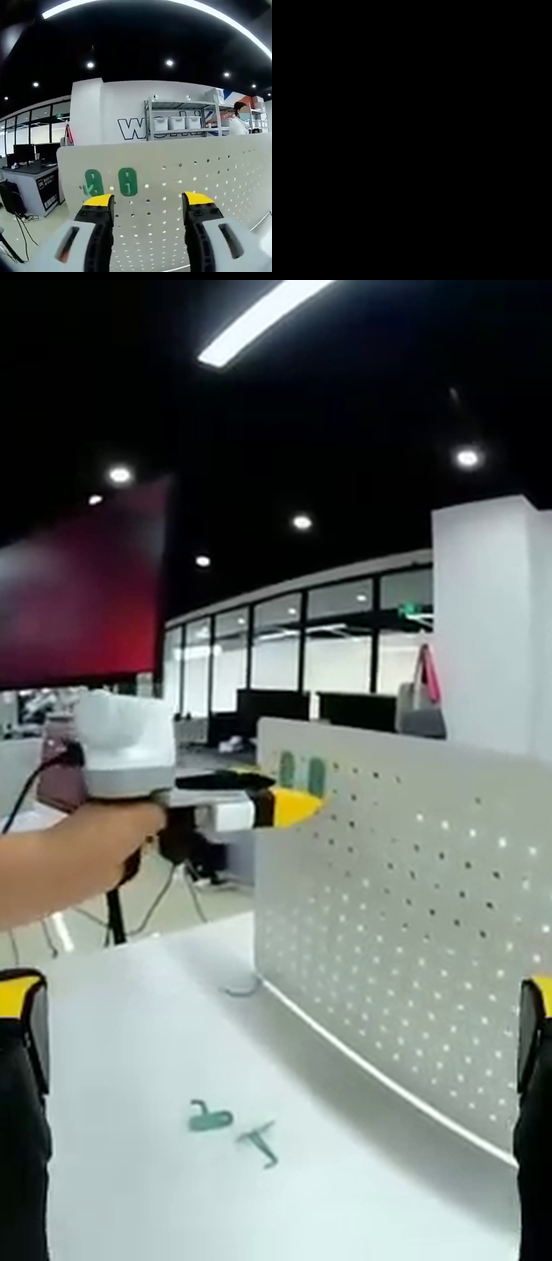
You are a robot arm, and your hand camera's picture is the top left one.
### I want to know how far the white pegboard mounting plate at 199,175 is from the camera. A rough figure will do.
It's roughly 17 cm from the lens.

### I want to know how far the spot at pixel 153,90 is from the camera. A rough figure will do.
It's roughly 270 cm from the lens.

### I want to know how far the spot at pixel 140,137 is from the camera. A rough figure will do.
It's roughly 262 cm from the lens.

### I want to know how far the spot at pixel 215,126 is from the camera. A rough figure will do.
It's roughly 237 cm from the lens.

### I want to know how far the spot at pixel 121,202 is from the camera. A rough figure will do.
It's roughly 16 cm from the lens.

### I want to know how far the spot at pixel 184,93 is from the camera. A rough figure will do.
It's roughly 273 cm from the lens.

